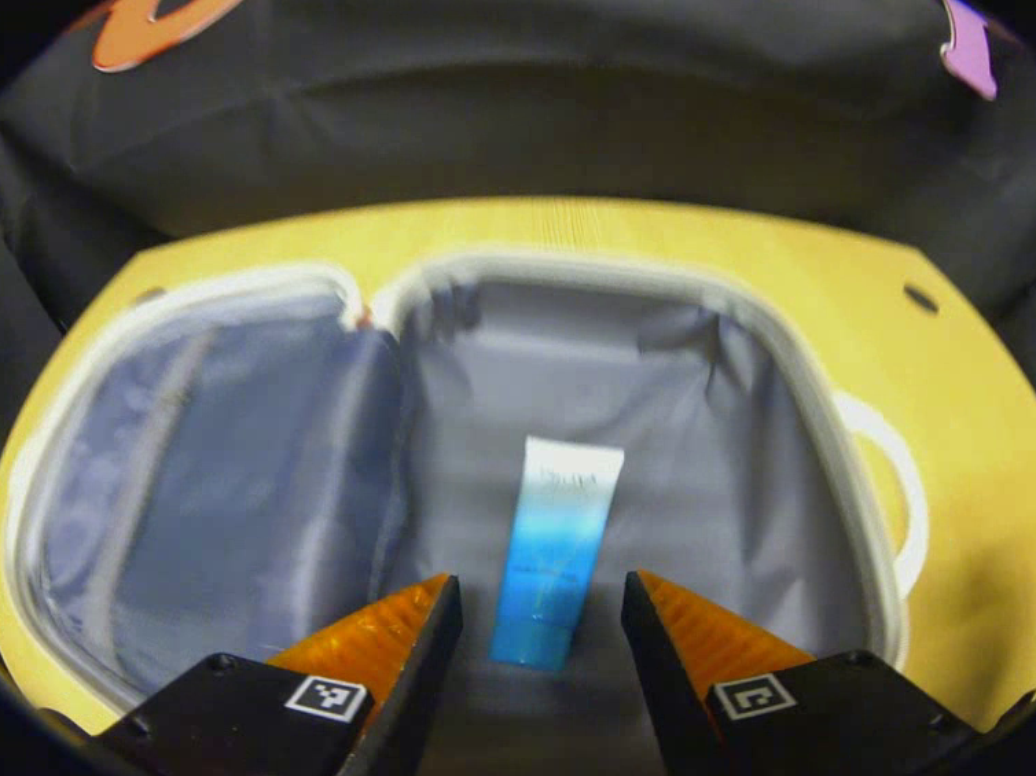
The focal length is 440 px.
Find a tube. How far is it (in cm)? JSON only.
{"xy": [562, 496], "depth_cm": 19.8}
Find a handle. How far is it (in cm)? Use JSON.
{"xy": [862, 418], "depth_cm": 26.7}
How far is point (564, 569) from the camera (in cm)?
17.4
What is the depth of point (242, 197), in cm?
34.7
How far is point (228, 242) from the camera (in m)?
0.364
